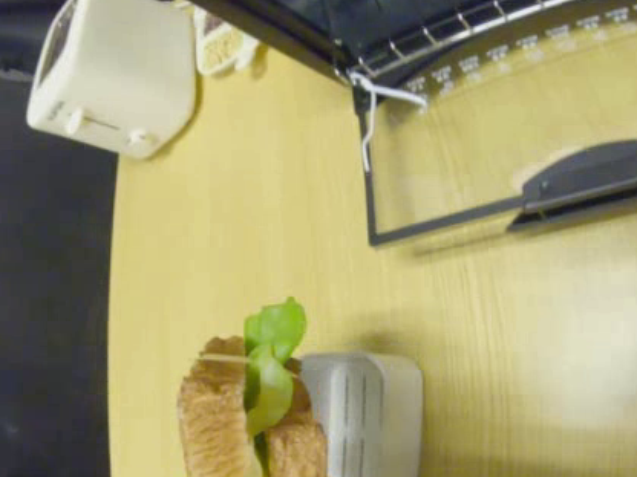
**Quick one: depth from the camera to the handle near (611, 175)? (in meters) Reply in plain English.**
By my estimate, the handle near (611, 175) is 0.192 m from the camera.

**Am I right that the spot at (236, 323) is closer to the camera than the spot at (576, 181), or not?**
no

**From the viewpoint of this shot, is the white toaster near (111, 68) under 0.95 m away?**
yes

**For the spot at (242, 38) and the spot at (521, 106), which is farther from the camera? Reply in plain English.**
Checking the spot at (242, 38) against the spot at (521, 106), the farther from the camera turns out to be the spot at (242, 38).

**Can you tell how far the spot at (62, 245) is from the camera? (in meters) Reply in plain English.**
The camera depth at the spot at (62, 245) is 0.888 m.

